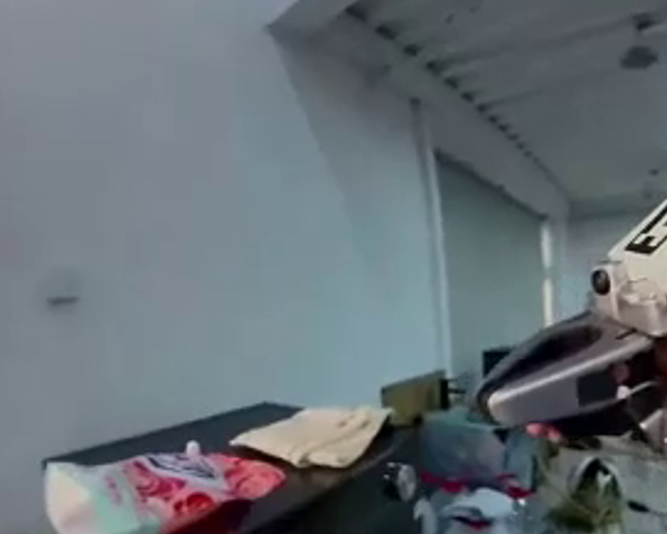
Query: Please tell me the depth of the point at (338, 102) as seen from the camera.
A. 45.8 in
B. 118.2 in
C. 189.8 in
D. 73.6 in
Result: D
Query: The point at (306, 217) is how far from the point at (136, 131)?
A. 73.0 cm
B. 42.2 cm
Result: A
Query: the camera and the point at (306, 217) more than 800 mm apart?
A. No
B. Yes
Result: B
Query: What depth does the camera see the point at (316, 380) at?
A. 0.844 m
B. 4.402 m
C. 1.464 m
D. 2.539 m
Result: C
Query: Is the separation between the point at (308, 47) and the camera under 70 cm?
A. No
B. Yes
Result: A
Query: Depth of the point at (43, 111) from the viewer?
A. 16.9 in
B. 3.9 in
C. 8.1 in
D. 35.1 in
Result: D
